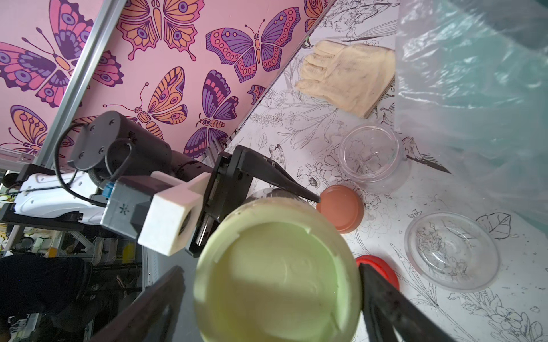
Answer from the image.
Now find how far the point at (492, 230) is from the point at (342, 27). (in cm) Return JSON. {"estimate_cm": 48.6}
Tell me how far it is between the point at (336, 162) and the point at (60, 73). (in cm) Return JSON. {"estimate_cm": 65.9}
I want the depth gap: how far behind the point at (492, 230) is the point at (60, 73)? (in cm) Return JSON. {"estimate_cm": 20.4}
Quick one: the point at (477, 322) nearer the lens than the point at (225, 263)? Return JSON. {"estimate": false}
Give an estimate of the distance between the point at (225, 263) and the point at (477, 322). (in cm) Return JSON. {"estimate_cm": 33.1}
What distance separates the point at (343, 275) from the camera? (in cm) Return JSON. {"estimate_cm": 8.4}
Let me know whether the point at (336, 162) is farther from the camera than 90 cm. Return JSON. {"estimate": false}
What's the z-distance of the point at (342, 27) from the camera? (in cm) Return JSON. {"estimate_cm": 49.0}
